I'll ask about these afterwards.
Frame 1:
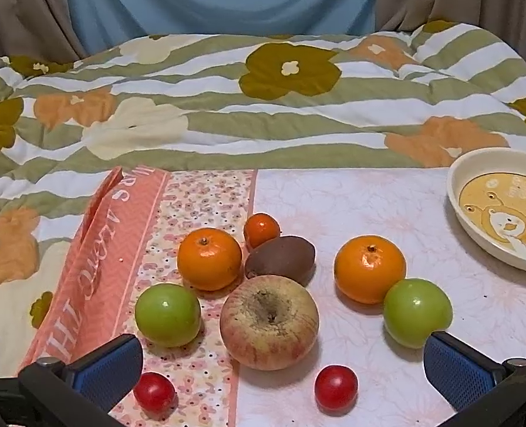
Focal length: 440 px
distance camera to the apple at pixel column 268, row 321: 0.299 m
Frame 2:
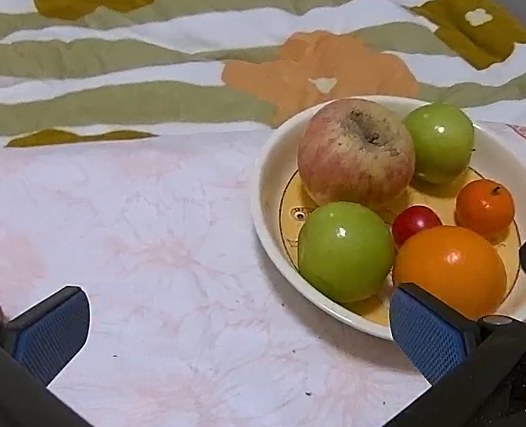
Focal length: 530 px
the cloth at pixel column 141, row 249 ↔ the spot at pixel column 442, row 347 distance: 0.234 m
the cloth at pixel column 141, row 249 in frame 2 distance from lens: 0.319 m
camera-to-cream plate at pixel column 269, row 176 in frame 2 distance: 0.330 m
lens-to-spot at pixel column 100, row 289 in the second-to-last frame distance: 0.402 m
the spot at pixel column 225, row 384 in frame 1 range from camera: 0.322 m
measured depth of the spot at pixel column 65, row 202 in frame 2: 0.340 m
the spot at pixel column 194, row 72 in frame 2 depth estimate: 0.732 m
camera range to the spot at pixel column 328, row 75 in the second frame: 0.750 m
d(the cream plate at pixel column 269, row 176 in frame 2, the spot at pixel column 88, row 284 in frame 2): 0.128 m
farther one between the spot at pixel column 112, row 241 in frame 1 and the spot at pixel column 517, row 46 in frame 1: The spot at pixel column 517, row 46 in frame 1
